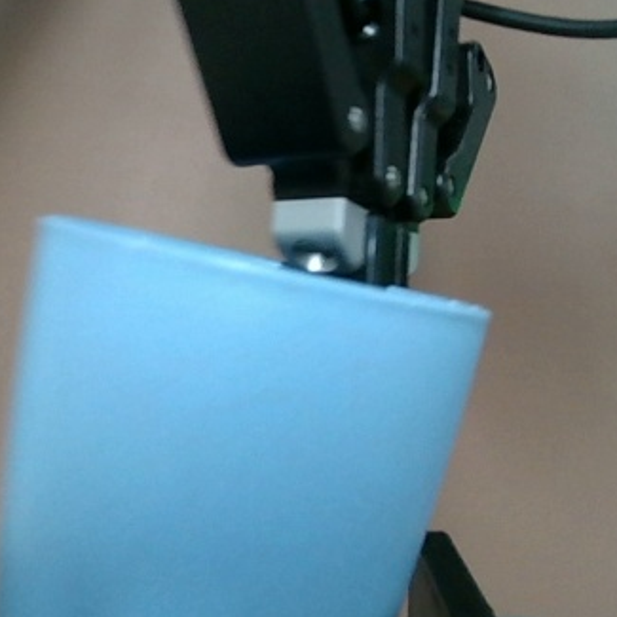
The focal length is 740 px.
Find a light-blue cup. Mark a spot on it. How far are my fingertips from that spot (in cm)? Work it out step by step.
Where the fingertips would meet: at (195, 542), depth ≈ 16.4 cm
Light-blue cup: at (238, 422), depth ≈ 11.6 cm
Ahead = object depth - fingertip depth = 11.6 - 16.4 = -4.8 cm
Right of the fingertips ≈ 1.0 cm
Down from the fingertips ≈ -3.7 cm
Straight-line distance = sqrt(ahead^2 + right^2 + down^2) = sqrt((-4.8)^2 + 1.0^2 + (-3.7)^2) = 6.1 cm
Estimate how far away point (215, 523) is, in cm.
11.9
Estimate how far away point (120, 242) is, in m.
0.114
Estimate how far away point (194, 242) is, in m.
0.644
